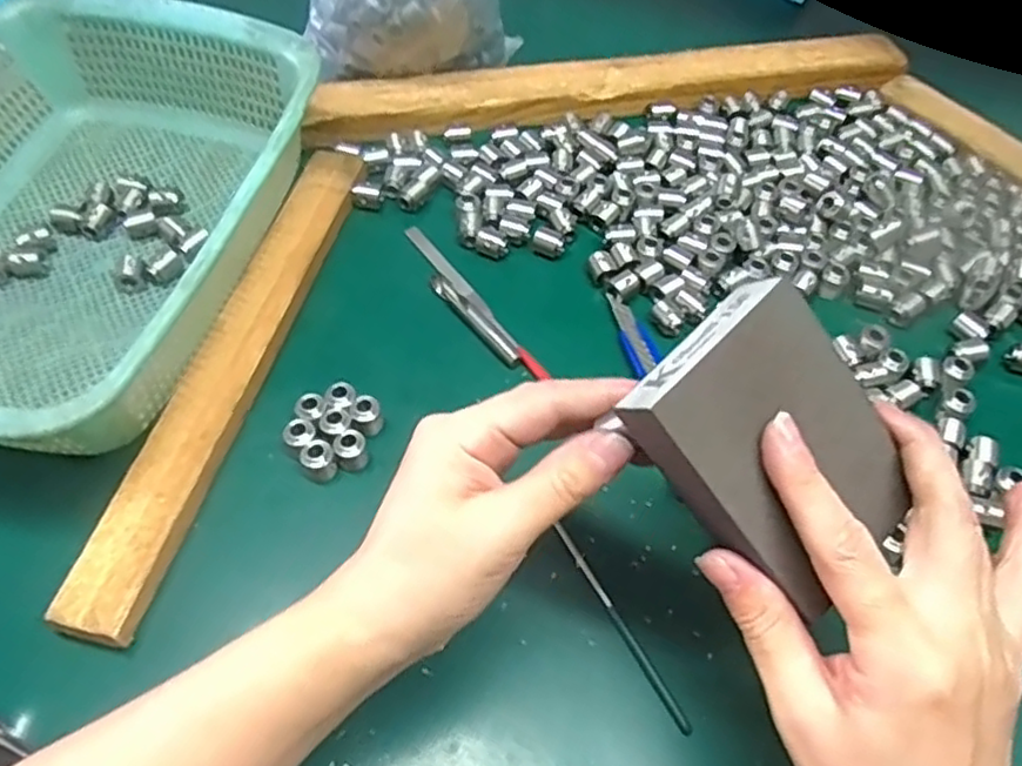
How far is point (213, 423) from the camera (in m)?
0.407
